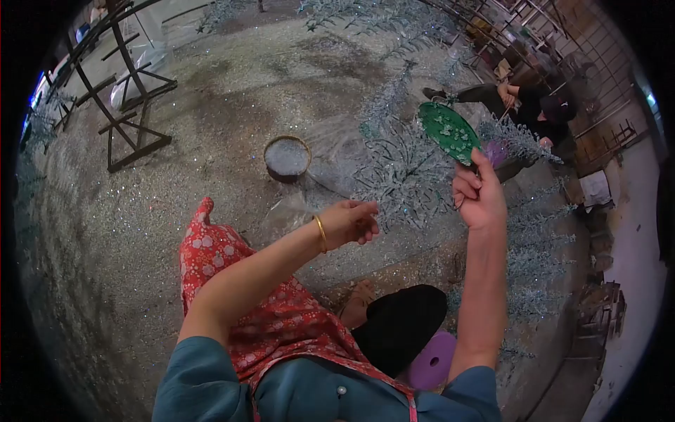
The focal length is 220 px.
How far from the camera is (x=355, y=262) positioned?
2.724ft

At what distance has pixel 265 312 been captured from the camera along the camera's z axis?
36.7 centimetres

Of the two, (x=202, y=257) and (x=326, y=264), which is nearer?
(x=202, y=257)

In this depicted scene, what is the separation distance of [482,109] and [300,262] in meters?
1.88

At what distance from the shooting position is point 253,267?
26.9 centimetres

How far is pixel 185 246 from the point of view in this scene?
289 millimetres

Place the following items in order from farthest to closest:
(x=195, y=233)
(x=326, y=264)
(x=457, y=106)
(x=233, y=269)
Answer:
(x=457, y=106), (x=326, y=264), (x=195, y=233), (x=233, y=269)

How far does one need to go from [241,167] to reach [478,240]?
841 millimetres

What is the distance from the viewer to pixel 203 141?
30.46 inches

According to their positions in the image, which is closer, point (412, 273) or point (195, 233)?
point (195, 233)

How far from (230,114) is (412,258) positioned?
3.475 ft

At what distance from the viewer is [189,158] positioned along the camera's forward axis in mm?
734

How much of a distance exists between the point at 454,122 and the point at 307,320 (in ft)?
1.40

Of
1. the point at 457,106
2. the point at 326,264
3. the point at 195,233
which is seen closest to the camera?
the point at 195,233

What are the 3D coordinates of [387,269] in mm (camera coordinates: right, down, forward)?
(177, 237, 848)

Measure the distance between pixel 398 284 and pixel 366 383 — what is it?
65.9cm

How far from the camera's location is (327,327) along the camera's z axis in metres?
0.41

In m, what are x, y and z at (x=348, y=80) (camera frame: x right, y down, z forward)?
(0.029, -0.770, 1.097)

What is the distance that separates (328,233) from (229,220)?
0.60 metres

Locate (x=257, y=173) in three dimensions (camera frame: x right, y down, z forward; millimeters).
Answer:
(-347, -152, 808)

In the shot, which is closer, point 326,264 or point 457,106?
point 326,264

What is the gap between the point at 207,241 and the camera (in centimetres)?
29.4

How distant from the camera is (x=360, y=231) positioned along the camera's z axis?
380 mm
